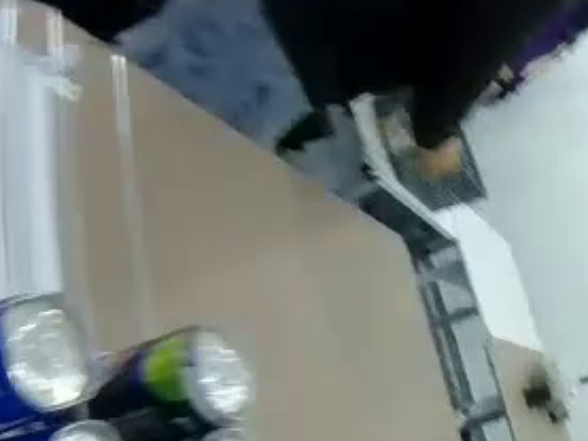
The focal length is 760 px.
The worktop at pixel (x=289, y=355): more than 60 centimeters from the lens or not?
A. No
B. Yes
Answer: B.
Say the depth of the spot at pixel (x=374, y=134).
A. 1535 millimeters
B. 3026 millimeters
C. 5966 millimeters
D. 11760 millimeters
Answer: A.
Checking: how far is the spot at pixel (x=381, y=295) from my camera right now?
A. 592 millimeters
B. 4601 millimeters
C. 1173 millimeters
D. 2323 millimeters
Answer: C.
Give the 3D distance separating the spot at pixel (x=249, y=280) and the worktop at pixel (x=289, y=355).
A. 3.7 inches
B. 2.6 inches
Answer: A.
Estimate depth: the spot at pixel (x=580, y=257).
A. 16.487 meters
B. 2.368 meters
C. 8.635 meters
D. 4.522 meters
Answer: D.
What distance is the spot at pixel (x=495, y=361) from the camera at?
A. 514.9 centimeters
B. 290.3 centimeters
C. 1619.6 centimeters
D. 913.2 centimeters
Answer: B.
